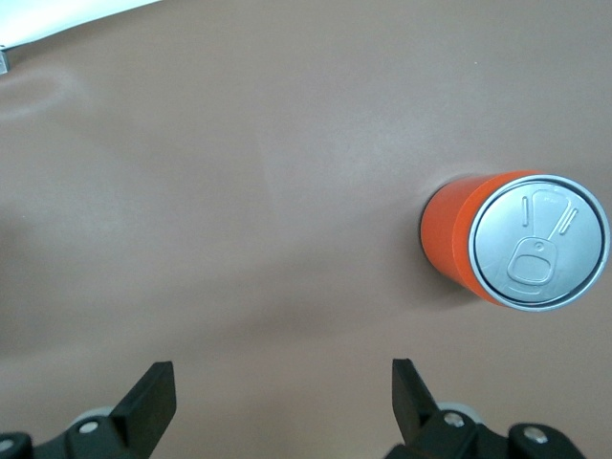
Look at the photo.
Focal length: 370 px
how far to the grey pull-tab lid at (540, 233) from gripper tips in each direction
(in millimeters)
right: 289, then up: 25, then forward: 273
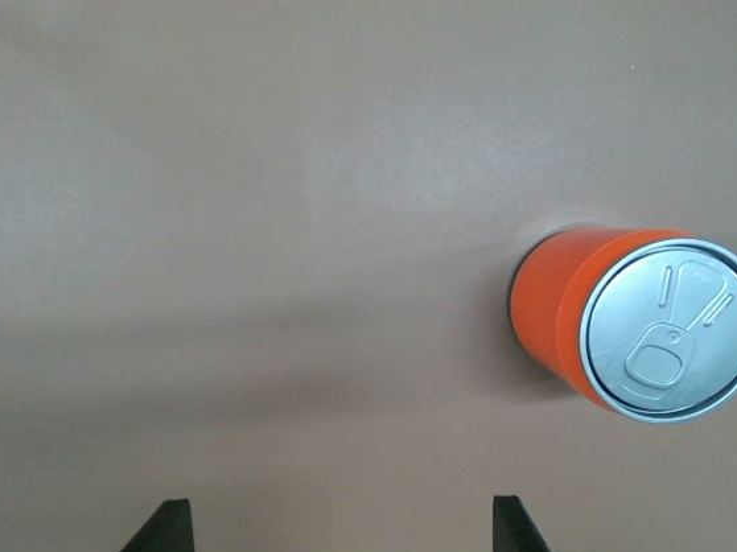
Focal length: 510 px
how far to the grey pull-tab lid at (674, 320) from gripper tips in each direction
(in millimeters)
right: 269, then up: 27, then forward: 276
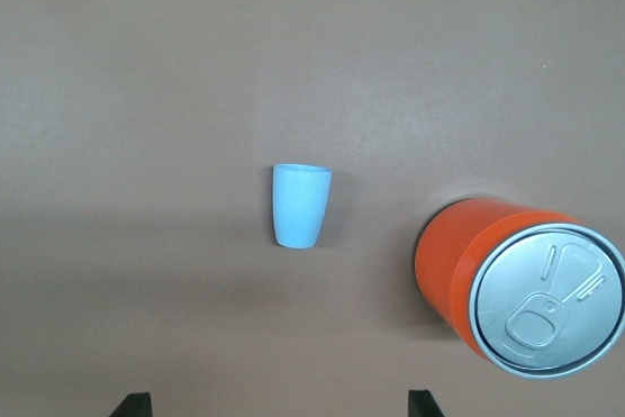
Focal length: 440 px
how far to the cup at (300, 187) from gripper tips in each direction
(in millimeters)
right: 3, then up: 81, then forward: 398
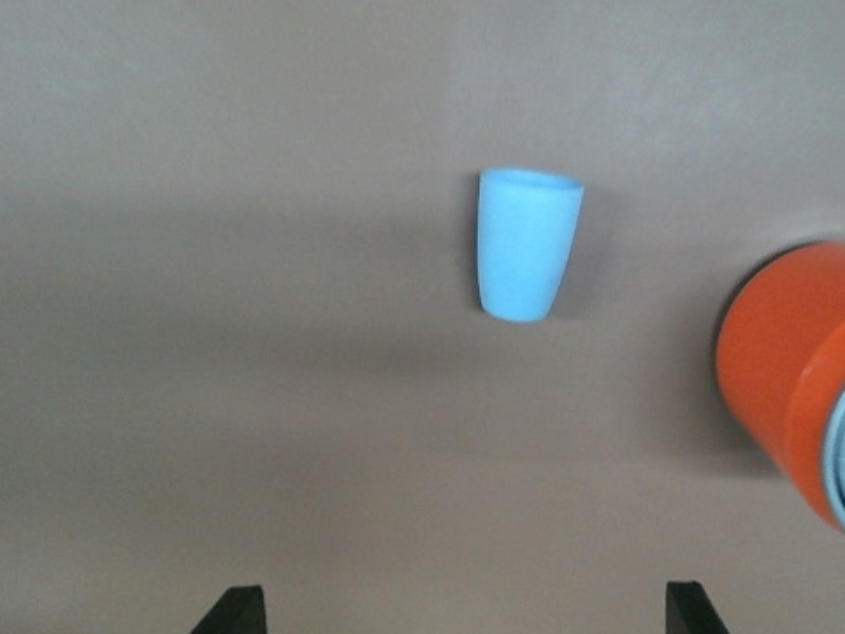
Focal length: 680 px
how far to the cup at (526, 208) from gripper tips in each direction
(in millimeters)
right: 24, then up: 120, then forward: 334
